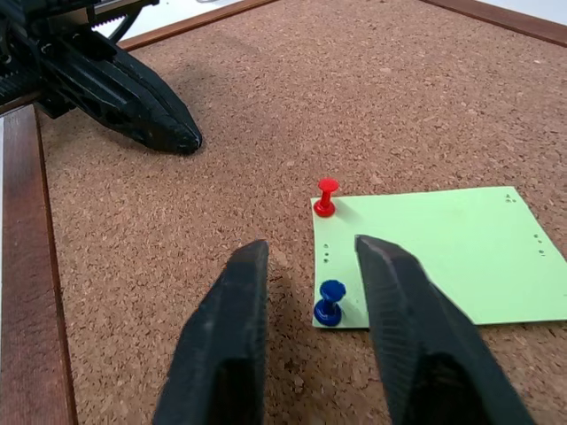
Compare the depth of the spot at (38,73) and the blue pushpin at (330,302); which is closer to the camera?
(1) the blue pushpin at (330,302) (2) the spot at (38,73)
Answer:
1
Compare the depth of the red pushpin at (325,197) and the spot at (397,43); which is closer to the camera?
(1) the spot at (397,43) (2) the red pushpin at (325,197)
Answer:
2
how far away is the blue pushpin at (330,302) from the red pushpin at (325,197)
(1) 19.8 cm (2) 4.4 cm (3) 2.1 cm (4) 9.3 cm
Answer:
2
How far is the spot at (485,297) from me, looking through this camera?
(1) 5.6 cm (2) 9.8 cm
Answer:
2
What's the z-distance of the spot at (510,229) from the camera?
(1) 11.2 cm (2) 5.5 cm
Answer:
1
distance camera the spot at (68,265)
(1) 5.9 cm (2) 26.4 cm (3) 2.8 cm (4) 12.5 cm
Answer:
4
